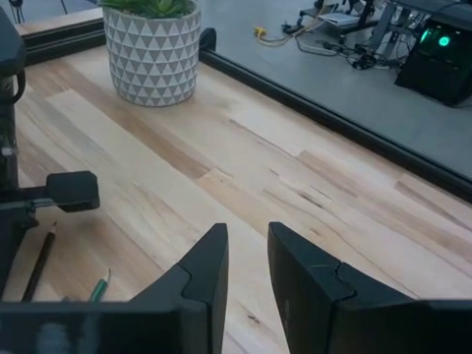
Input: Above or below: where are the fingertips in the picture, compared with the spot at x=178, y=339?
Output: Above
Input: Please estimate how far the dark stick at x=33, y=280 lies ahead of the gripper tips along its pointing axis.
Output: 12.6 cm
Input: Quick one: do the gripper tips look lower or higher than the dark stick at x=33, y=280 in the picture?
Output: Higher
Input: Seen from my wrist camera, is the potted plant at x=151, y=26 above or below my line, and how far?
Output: Up: 9.3 cm
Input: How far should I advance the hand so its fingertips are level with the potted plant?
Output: 33.6 cm
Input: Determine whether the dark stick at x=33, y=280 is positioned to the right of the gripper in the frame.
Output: No
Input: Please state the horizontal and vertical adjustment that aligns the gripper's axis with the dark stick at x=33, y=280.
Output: Left: 16.8 cm, then down: 12.2 cm
